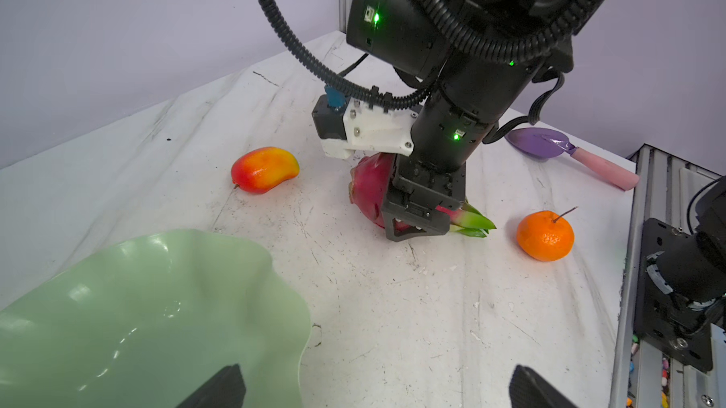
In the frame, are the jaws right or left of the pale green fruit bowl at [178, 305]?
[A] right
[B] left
[A]
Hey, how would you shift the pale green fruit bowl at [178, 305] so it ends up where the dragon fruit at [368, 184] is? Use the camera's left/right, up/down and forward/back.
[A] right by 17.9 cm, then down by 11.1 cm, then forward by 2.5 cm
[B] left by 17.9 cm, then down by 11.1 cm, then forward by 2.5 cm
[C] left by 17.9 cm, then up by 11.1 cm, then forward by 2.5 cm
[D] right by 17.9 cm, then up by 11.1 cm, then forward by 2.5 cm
[D]
